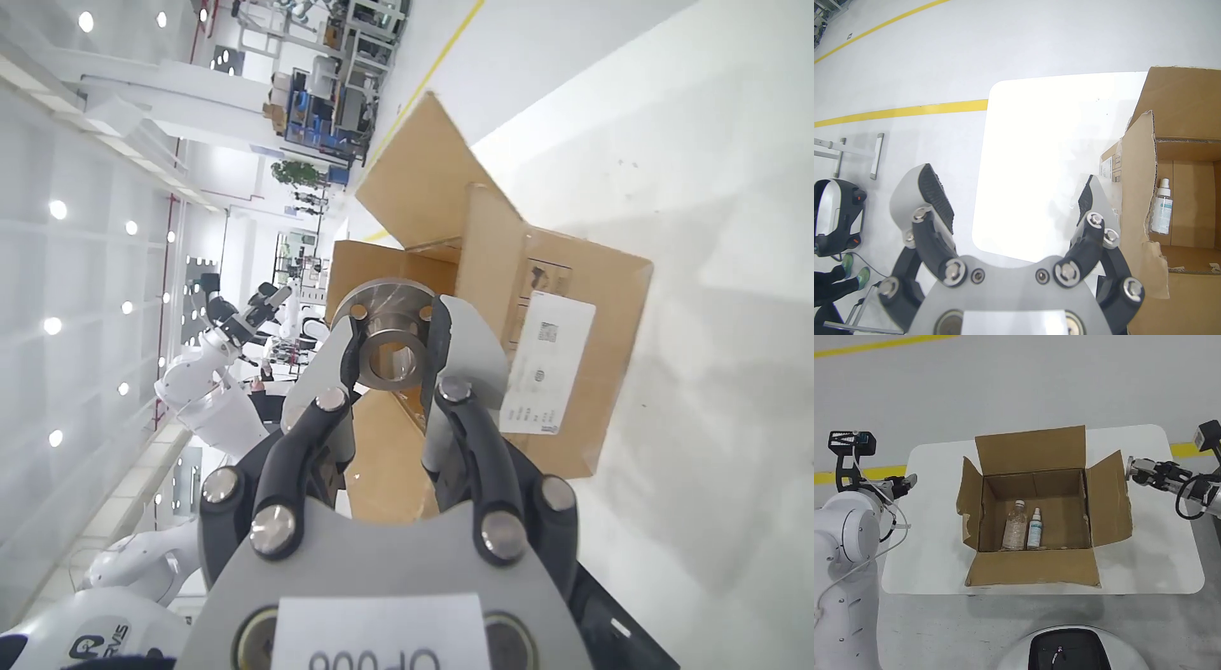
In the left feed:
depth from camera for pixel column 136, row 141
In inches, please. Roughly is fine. ~212 in
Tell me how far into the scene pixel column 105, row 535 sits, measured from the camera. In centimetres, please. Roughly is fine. ~510 cm
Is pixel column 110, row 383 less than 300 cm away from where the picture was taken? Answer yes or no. no
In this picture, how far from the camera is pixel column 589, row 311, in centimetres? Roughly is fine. ~27 cm
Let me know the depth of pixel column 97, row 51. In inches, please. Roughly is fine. ~154 in
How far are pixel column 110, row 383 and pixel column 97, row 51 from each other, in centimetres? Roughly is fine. ~576 cm
